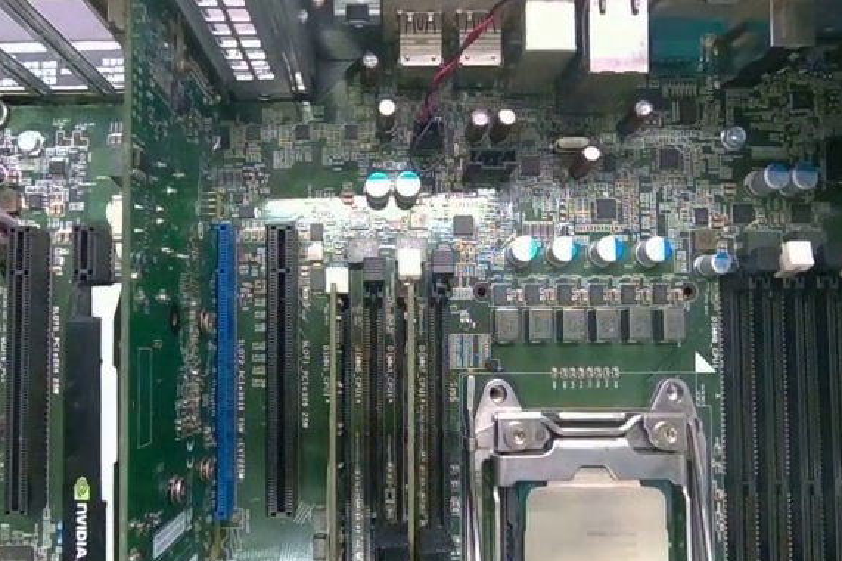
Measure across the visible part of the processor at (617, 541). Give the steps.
True size: about 4.5 cm
Edges: (523, 533), (670, 546)
Size in the image = sqrt((670 - 523)^2 + (546 - 533)^2) = 148 px
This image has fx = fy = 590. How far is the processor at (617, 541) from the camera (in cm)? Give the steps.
Distance = focal length * true size / size in the image = 590 * 4.5 / 148 = 17.9 cm
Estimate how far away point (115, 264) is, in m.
0.189
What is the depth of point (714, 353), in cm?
18.5
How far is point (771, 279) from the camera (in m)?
0.177
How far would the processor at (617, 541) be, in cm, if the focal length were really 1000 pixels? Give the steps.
Distance = focal length * true size / size in the image = 1000 * 4.5 / 148 = 30.4 cm
